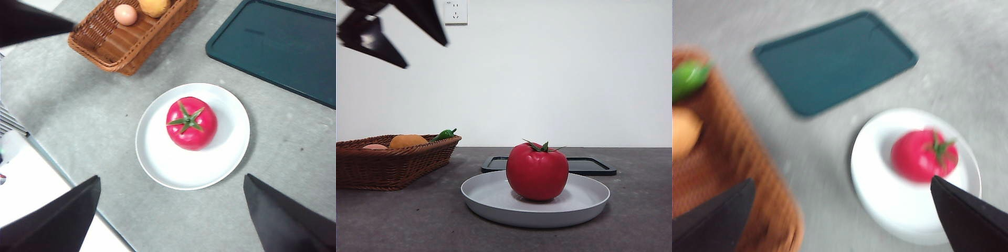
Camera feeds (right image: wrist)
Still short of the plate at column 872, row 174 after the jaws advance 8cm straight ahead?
Yes.
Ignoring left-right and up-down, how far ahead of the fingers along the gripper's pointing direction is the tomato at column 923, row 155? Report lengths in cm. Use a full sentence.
Along the tool axis, the tomato at column 923, row 155 sits beyond the tool tip by 15.0cm.
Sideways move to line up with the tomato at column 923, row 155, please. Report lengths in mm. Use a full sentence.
Relative to the jaws, the side-to-side position of the tomato at column 923, row 155 is 94mm right.
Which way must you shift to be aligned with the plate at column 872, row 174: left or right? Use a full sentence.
In this image, the plate at column 872, row 174 sits on the gripper's right.
